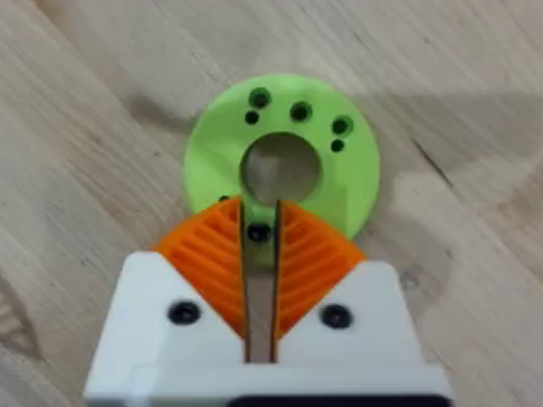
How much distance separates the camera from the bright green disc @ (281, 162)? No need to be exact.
22 centimetres
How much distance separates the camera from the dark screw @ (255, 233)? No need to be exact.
21 centimetres
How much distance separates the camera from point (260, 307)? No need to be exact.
22 centimetres
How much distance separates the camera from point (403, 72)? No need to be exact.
22 centimetres
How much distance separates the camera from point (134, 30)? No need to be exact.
22 centimetres
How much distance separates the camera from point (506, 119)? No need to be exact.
22 centimetres
